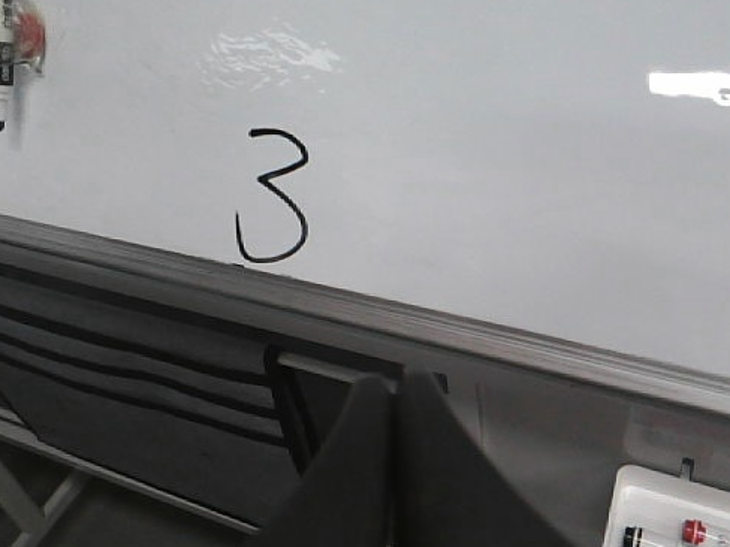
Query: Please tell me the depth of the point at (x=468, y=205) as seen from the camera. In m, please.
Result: 0.376m.
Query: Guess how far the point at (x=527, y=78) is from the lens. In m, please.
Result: 0.349m.
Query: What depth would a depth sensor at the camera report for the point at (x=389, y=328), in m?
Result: 0.409m.
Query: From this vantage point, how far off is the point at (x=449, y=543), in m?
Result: 0.071m.
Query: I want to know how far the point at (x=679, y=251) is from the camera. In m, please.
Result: 0.336m.
